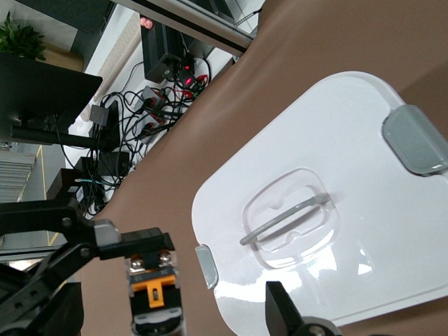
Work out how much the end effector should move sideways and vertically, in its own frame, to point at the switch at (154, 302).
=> 0.014m to the left; 0.022m down
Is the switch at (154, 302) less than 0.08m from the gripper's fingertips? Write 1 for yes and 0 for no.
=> 1
